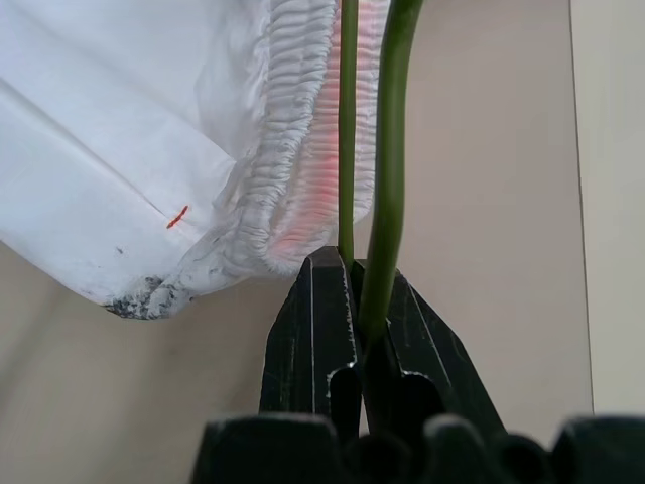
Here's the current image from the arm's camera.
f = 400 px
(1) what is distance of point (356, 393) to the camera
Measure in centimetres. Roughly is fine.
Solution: 6 cm, roughly.
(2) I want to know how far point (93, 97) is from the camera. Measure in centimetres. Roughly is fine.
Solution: Around 13 cm.
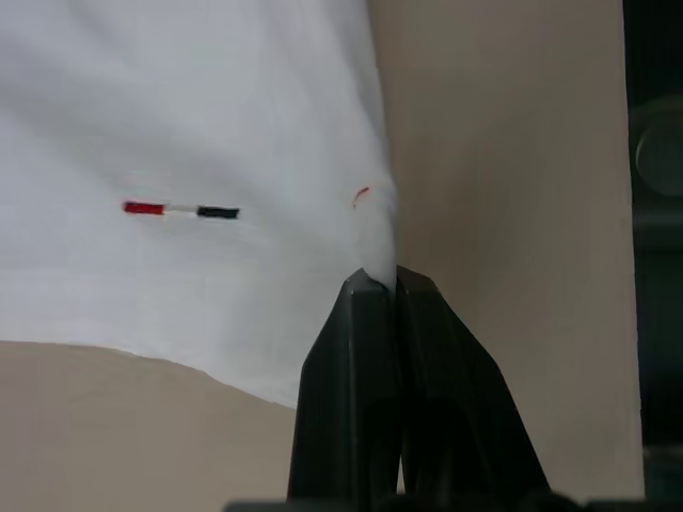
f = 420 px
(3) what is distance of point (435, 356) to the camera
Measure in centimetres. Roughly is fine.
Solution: 6 cm, roughly.
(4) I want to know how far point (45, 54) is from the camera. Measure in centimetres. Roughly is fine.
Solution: Around 16 cm.
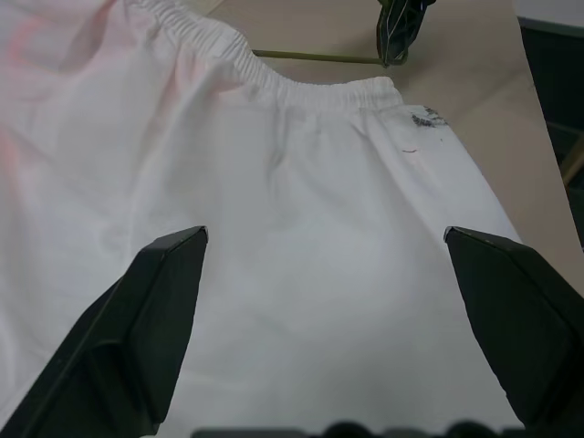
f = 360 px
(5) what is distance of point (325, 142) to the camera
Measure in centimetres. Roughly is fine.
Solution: 25 cm, roughly.
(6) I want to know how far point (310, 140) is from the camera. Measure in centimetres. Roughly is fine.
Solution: Around 25 cm.
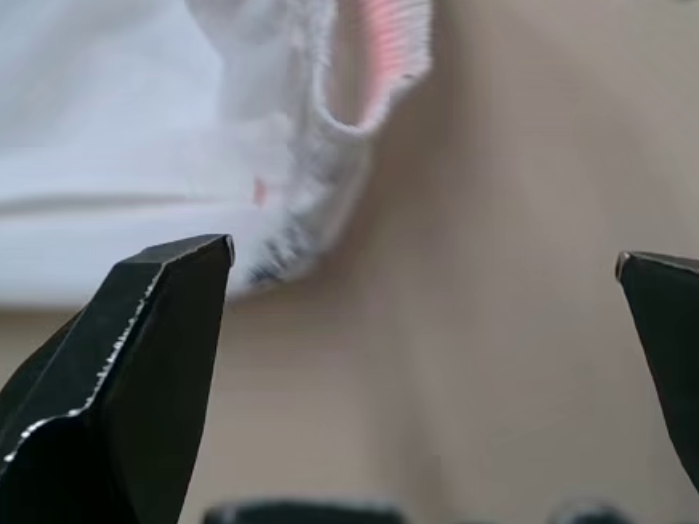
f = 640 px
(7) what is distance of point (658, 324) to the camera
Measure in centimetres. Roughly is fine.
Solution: 9 cm, roughly.
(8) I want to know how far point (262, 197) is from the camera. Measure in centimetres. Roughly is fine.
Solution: Around 21 cm.
